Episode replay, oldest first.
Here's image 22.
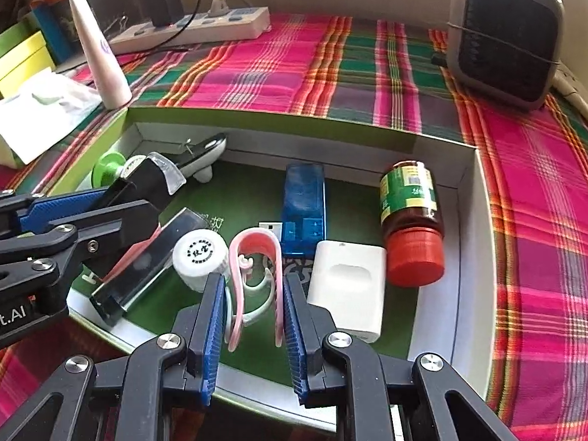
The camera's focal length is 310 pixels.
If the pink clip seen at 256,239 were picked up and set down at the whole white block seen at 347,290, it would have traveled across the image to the right.
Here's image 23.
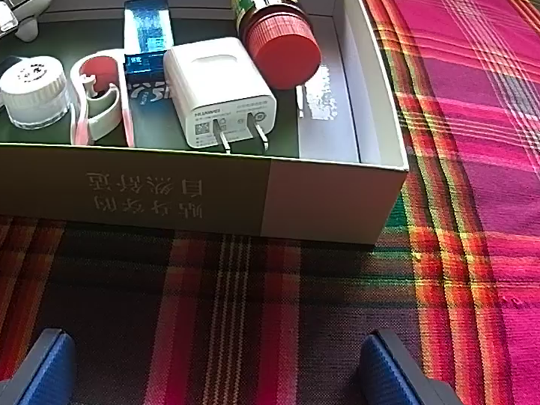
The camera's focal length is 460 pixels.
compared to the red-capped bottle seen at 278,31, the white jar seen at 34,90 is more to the left in this shot.
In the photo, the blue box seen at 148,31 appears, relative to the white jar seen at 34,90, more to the right.
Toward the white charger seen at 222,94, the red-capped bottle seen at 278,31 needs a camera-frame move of 0.8 inches left, 1.1 inches down and 0.4 inches back.
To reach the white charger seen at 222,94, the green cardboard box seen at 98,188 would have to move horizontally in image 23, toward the right.
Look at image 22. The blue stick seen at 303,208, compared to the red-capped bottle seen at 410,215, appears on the left side in the image.
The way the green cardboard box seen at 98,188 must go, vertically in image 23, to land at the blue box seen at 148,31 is up.
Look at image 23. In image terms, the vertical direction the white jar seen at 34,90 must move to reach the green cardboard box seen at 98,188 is down.
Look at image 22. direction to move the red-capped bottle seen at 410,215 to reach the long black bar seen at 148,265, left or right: left
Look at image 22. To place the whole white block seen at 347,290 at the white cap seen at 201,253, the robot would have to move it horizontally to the left in the image.
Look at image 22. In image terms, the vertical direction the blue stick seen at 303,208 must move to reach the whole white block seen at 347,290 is down.
